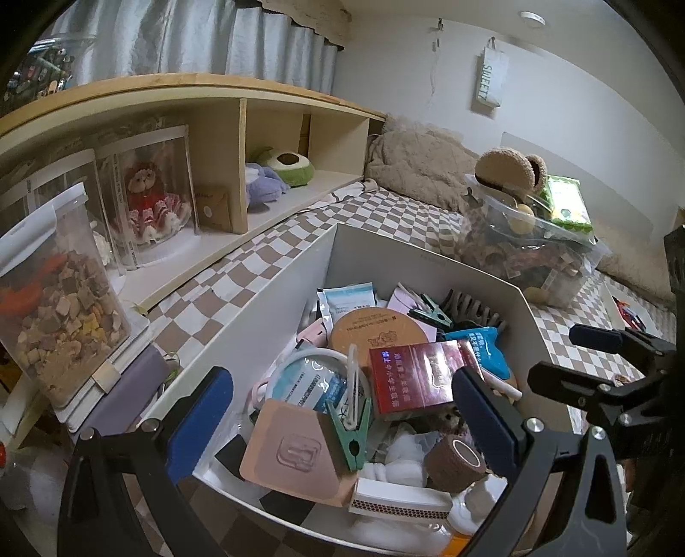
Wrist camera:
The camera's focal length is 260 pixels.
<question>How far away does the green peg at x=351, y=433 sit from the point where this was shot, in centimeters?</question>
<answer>Roughly 15.1cm from the viewpoint.</answer>
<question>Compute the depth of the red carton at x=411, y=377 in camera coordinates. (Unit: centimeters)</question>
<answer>About 18.2cm.</answer>
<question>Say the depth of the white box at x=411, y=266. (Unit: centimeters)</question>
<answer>About 32.7cm from the camera.</answer>
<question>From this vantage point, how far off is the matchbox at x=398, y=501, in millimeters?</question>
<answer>120mm or so.</answer>
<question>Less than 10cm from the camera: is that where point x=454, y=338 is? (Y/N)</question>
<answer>N</answer>
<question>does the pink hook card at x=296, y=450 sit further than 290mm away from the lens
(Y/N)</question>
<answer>N</answer>
